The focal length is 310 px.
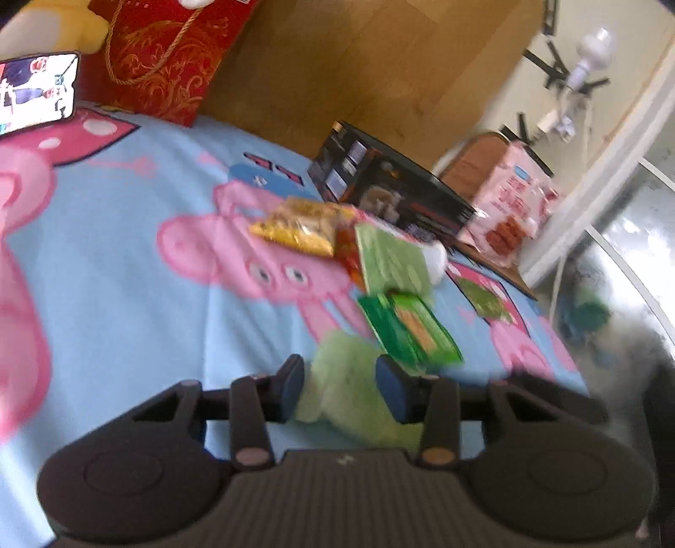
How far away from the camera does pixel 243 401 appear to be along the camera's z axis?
8.2cm

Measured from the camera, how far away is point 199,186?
0.722 feet

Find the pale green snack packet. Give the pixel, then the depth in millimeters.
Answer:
(338,380), 143 millimeters

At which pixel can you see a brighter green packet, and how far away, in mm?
(408, 329), 207 mm

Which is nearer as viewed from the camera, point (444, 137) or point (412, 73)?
point (412, 73)

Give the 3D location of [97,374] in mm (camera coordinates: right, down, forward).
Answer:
(-100, 34, 94)

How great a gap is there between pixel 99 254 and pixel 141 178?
9.0 cm

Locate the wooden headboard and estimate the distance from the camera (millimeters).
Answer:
[359,76], 394 millimeters

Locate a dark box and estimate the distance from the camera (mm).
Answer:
[389, 199], 329 mm

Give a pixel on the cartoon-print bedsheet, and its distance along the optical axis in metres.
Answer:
(127, 262), 0.137 metres

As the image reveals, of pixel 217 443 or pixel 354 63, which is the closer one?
pixel 217 443

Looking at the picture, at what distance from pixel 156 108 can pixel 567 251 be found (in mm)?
915

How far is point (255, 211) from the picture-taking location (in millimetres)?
239

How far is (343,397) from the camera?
138mm

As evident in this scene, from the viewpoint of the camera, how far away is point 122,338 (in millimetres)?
112

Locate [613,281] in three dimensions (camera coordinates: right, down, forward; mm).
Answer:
(655, -20, 561)

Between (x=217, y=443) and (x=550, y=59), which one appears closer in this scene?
(x=217, y=443)

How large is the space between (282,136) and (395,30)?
0.243 meters

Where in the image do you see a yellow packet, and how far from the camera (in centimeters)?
(302, 228), 21.9 centimeters

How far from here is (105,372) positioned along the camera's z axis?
0.320 feet

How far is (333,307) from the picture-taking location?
0.211 meters

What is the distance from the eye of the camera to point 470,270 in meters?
0.466

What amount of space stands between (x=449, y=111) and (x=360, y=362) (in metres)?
0.481
